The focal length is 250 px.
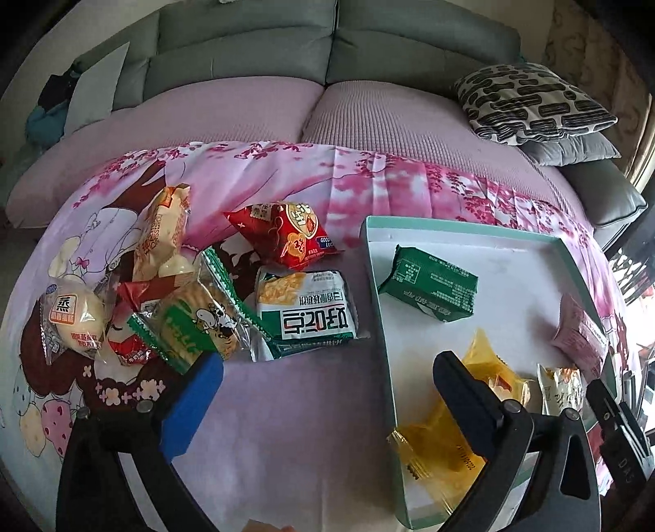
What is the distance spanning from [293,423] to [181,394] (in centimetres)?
9.4

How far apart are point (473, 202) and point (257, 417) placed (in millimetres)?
327

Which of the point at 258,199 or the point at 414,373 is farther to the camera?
the point at 258,199

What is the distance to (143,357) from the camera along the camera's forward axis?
0.483ft

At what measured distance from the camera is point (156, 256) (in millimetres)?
166

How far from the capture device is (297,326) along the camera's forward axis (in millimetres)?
155

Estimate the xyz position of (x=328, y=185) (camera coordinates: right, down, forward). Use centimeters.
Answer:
(0.2, -10.7, 26.5)

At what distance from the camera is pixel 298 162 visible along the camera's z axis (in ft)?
0.944

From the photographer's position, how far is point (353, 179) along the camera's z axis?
277mm

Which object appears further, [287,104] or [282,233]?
[287,104]

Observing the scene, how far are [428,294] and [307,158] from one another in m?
0.229

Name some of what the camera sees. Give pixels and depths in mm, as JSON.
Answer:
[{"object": "red packet", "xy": [287, 235], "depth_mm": 164}, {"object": "yellow packet", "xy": [446, 441], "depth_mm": 105}]

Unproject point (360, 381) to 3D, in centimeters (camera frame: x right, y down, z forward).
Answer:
(2.3, 6.8, 16.1)

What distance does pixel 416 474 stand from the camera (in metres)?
0.103

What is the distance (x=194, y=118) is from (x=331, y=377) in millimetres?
567

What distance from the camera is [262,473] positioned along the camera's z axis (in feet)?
0.404

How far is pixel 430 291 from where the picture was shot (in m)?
0.170

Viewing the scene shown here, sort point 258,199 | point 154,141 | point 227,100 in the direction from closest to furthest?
point 258,199, point 154,141, point 227,100
